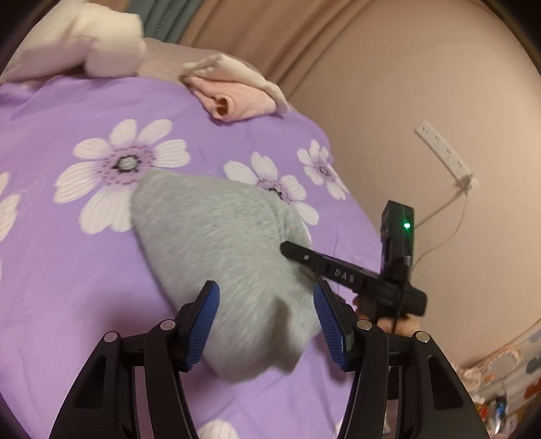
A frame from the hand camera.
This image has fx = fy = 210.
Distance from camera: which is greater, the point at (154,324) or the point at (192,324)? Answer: point at (154,324)
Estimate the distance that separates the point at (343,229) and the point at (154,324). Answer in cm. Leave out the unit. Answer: 45.9
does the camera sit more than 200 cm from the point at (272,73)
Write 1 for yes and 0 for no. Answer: 0
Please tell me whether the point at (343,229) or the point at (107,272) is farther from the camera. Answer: point at (343,229)
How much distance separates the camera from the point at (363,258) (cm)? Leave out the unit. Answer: 47.6
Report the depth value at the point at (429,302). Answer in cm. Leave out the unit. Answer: 76.7
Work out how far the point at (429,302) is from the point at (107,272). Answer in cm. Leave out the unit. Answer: 118.1
